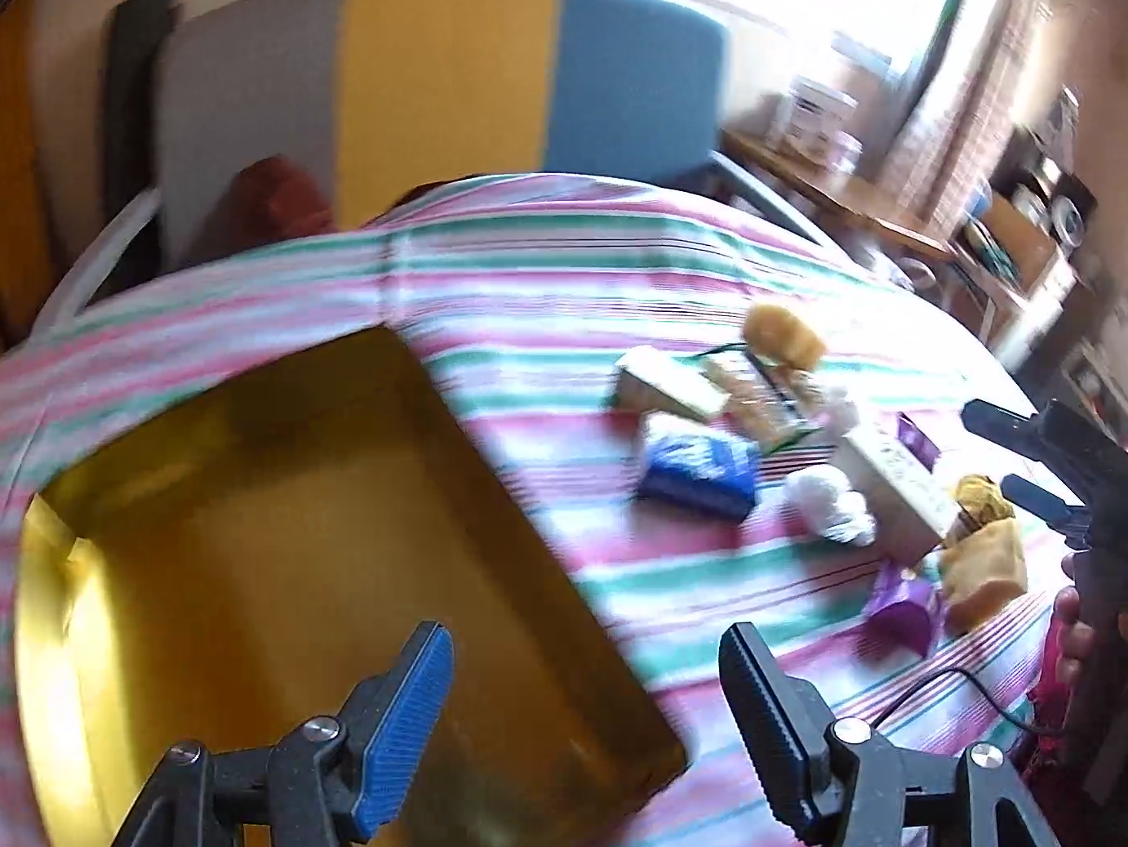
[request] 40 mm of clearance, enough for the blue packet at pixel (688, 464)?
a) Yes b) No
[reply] b) No
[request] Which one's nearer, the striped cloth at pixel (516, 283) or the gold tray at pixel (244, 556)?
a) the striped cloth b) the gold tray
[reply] b) the gold tray
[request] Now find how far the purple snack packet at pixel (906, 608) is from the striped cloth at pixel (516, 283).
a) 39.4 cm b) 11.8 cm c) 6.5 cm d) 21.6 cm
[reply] a) 39.4 cm
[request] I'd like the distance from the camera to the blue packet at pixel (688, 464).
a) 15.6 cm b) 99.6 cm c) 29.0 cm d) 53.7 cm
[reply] c) 29.0 cm
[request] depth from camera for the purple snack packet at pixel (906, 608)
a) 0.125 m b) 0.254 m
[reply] b) 0.254 m
